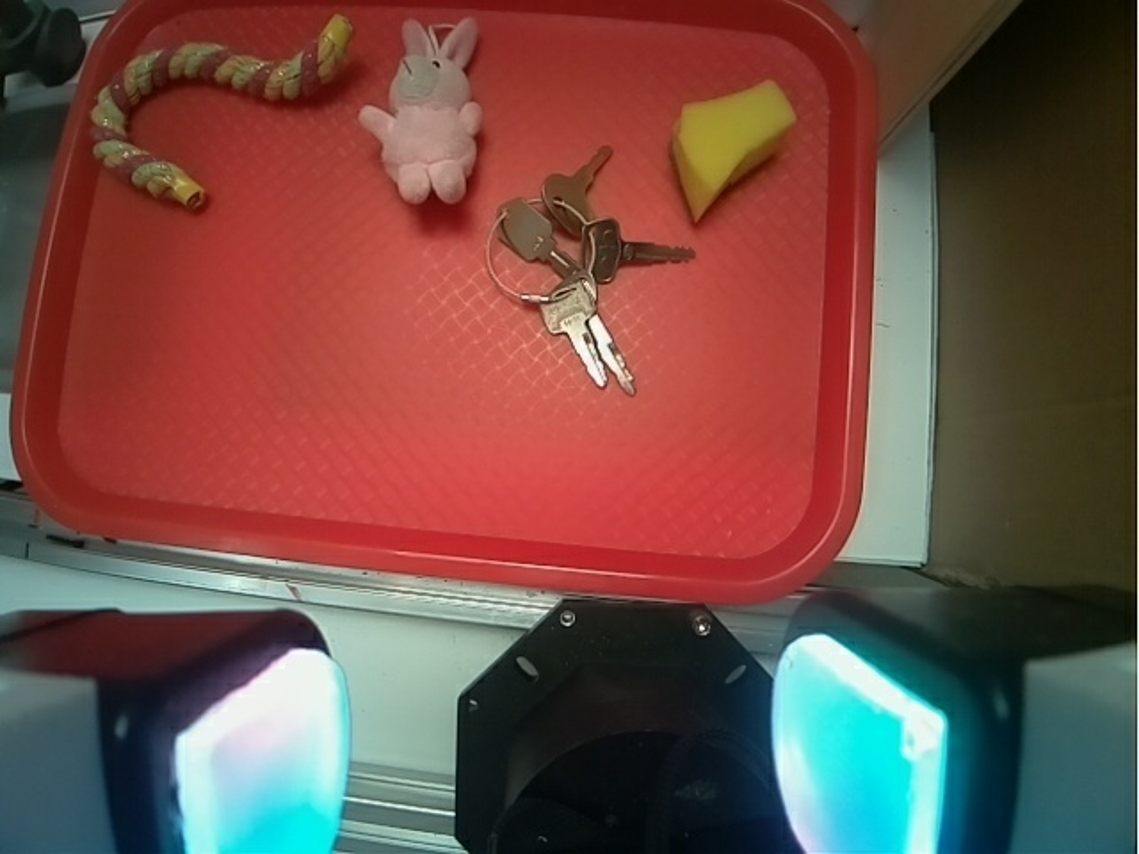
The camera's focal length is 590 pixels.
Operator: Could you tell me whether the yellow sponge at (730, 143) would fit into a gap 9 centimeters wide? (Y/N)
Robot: Y.
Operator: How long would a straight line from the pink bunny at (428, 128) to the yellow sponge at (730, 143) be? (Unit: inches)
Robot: 5.3
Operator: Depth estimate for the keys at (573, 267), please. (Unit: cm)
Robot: 28.0
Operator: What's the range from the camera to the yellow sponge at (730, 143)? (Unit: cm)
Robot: 25.6
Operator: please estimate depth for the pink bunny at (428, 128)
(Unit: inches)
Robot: 10.2
